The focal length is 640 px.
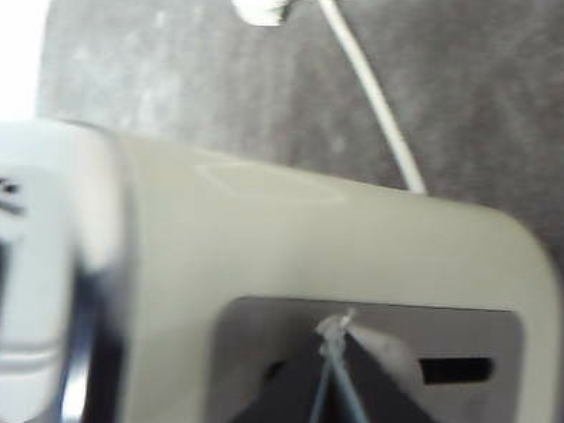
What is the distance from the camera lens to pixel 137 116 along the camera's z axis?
648 millimetres

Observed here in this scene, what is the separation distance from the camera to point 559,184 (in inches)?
9.46

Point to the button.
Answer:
(392, 363)

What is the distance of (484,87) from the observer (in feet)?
0.911

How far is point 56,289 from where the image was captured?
0.143 metres

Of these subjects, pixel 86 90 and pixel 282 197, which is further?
pixel 86 90

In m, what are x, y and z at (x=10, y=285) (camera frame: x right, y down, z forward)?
(-0.067, 0.018, 0.167)

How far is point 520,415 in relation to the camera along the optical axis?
196mm

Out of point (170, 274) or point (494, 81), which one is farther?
point (494, 81)

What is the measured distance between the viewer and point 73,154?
147 mm

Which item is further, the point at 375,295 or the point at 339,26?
the point at 339,26

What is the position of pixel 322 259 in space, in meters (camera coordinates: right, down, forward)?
(0.010, 0.012, 0.157)

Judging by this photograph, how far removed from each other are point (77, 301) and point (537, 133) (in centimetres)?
19.2

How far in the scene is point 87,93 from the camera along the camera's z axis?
0.801 m

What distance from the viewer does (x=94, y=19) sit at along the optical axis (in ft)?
2.650

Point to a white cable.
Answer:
[368,80]

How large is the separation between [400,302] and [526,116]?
13.1 centimetres

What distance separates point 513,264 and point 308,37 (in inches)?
9.67

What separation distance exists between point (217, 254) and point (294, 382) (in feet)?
0.147
